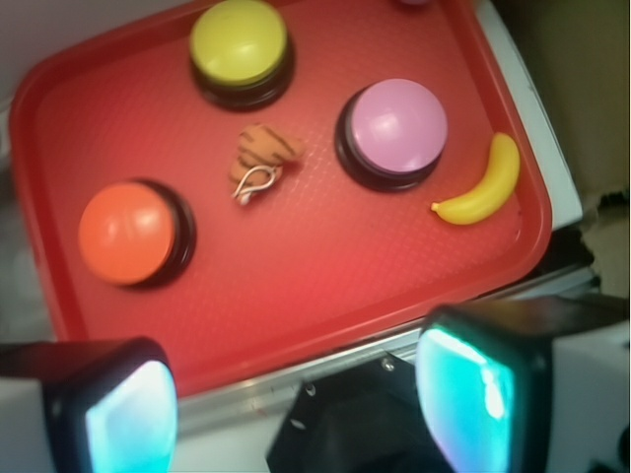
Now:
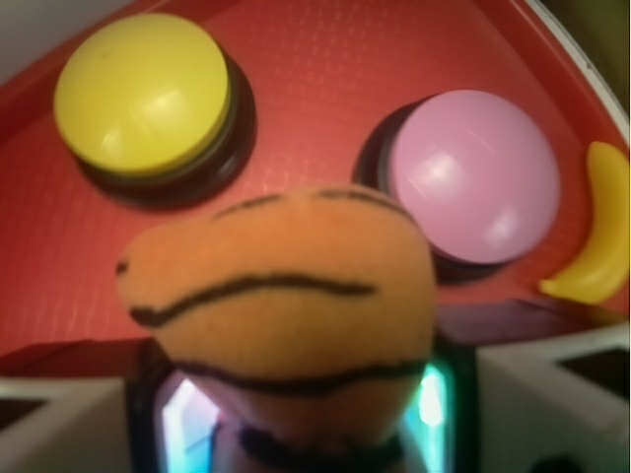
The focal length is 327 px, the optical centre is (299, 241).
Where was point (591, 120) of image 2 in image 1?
[504, 120]
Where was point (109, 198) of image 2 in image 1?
[202, 96]
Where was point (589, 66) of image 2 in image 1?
[531, 87]
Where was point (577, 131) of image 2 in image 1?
[495, 126]
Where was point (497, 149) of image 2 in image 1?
[412, 113]
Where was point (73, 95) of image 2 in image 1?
[202, 34]
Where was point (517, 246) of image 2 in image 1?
[408, 166]
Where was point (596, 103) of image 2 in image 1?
[512, 110]
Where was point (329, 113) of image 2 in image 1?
[337, 79]
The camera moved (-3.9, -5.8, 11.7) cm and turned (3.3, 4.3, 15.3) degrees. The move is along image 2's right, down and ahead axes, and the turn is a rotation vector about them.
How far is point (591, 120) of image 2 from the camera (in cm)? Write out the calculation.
Match in image 1: (504, 120)
Lens distortion: too large to triangulate
Depth by eye ≈ 16.2 cm
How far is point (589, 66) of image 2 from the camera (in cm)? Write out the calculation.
Match in image 1: (531, 87)
Lens distortion: too large to triangulate
Depth by eye ≈ 18.9 cm
